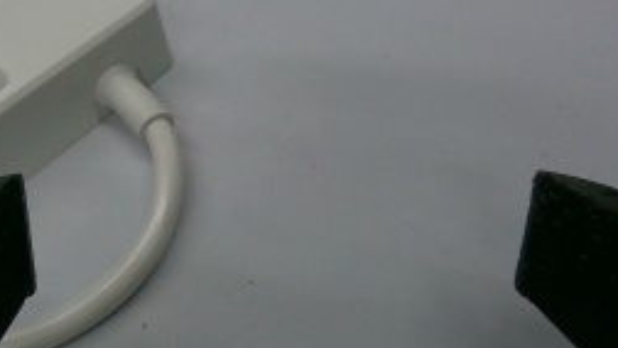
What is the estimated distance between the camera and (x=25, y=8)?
12.8 cm

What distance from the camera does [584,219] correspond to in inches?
3.27

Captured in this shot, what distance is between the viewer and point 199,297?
11.6 centimetres

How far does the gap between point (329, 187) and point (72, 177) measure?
0.066m

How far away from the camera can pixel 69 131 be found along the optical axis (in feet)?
0.433

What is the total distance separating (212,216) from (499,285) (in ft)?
0.213

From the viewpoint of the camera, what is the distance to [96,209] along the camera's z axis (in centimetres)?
12.6

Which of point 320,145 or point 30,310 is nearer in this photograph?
point 30,310

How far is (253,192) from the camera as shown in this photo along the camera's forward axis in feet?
0.428

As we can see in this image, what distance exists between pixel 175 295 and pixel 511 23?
12.3 centimetres

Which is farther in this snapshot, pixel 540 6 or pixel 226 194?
pixel 540 6

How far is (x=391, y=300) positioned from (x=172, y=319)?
0.154 feet

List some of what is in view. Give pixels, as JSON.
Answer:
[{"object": "white cord", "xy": [155, 219]}]

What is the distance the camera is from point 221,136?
139 mm

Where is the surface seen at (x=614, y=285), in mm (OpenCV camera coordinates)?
(41, 15, 80)

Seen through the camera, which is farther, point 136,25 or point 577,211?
point 136,25

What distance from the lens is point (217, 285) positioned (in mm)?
118

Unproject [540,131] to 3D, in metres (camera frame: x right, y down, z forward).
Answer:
(0.058, -0.011, 0.144)
